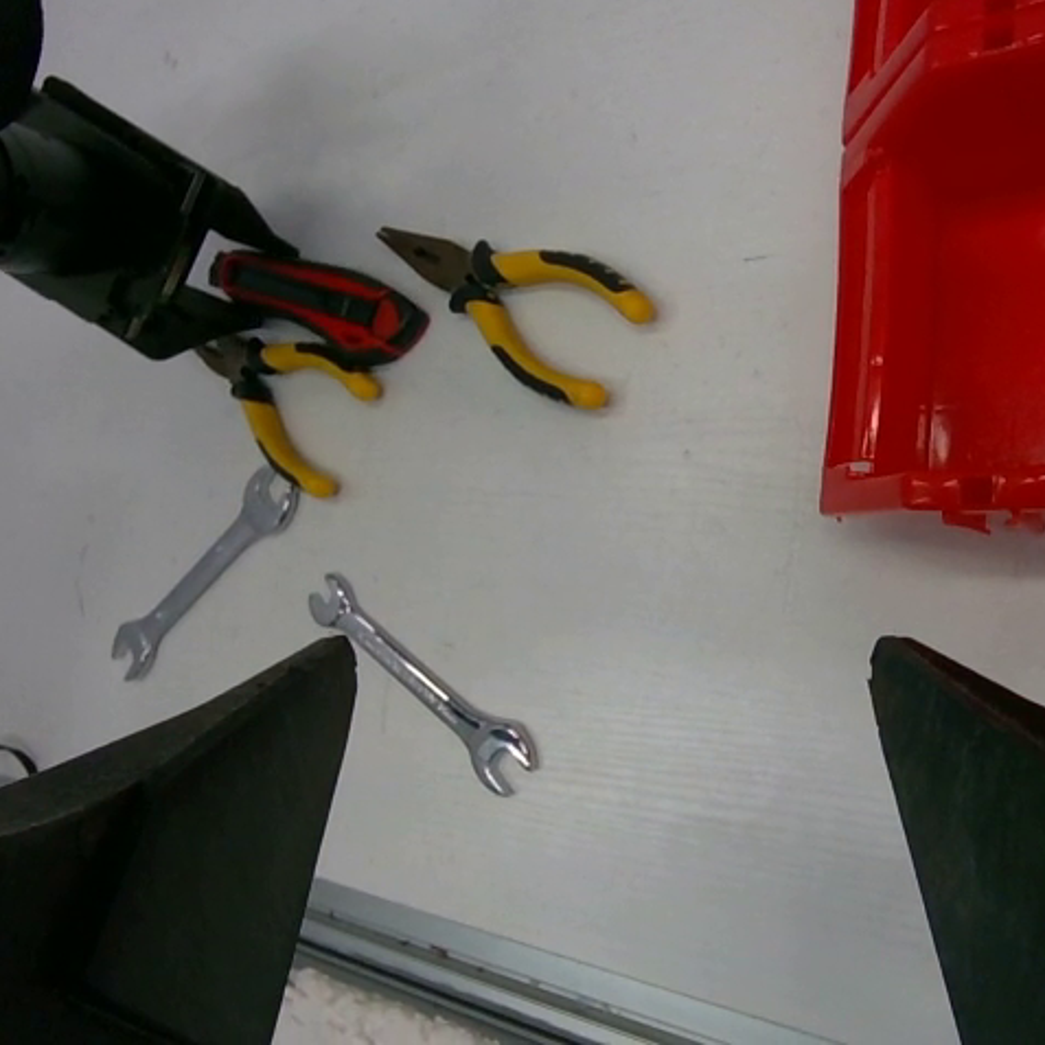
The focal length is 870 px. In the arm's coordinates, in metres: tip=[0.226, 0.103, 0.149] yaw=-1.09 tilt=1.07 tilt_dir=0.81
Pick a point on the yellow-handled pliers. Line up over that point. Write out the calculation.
Yellow-handled pliers: at (480, 272)
Going straight down, the gripper lands at: (862, 651)
Error right in the image ≈ -0.152 m
Error up in the image ≈ 0.162 m
Image right, in the arm's axes = (cos(yaw), sin(yaw)) = (cos(-1.09), sin(-1.09)) = (0.462, -0.887)
Image up, in the arm's axes = (-sin(yaw), cos(yaw)) = (0.887, 0.462)
Move = error right × image right + error up × image up = -0.152 × (0.462, -0.887) + 0.162 × (0.887, 0.462) = (0.073, 0.210) m
New position = tip + move = (0.226, 0.103) + (0.073, 0.210) = (0.299, 0.313) m
Length of the move = √(0.073² + 0.210²) = 0.222 m
Lined up already (within 0.02 m)? 0.222 ≥ 0.02, so no
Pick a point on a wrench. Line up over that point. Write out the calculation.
Wrench: at (489, 737)
Going straight down, the gripper lands at: (862, 651)
Error right in the image ≈ -0.156 m
Error up in the image ≈ -0.035 m
Image right, in the arm's axes = (cos(yaw), sin(yaw)) = (cos(-1.09), sin(-1.09)) = (0.462, -0.887)
Image up, in the arm's axes = (-sin(yaw), cos(yaw)) = (0.887, 0.462)
Move = error right × image right + error up × image up = -0.156 × (0.462, -0.887) + (-0.035) × (0.887, 0.462) = (-0.103, 0.122) m
New position = tip + move = (0.226, 0.103) + (-0.103, 0.122) = (0.123, 0.225) m
Length of the move = √((-0.103)² + 0.122²) = 0.160 m
Lined up already (within 0.02 m)? 0.160 ≥ 0.02, so no
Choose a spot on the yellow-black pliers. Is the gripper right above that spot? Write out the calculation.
Yellow-black pliers: at (242, 360)
Going straight down, the gripper lands at: (862, 651)
Error right in the image ≈ -0.312 m
Error up in the image ≈ 0.152 m
Image right, in the arm's axes = (cos(yaw), sin(yaw)) = (cos(-1.09), sin(-1.09)) = (0.462, -0.887)
Image up, in the arm's axes = (-sin(yaw), cos(yaw)) = (0.887, 0.462)
Move = error right × image right + error up × image up = -0.312 × (0.462, -0.887) + 0.152 × (0.887, 0.462) = (-0.009, 0.347) m
New position = tip + move = (0.226, 0.103) + (-0.009, 0.347) = (0.217, 0.450) m
Length of the move = √((-0.009)² + 0.347²) = 0.347 m
Lined up (within 0.02 m)? 0.347 ≥ 0.02, so no
